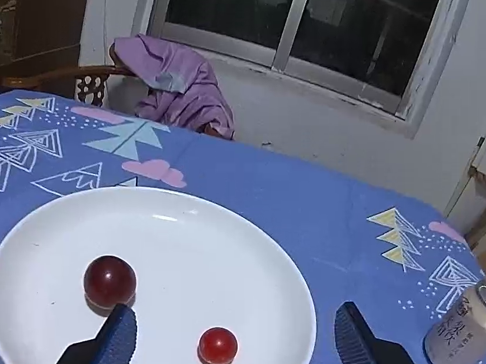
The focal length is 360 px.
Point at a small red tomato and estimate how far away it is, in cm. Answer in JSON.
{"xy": [216, 344], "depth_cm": 23.9}
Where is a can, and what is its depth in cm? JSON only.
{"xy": [481, 314], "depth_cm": 26.0}
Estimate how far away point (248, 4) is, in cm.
125.6
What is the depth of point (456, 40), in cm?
103.7
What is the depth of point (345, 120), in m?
1.299
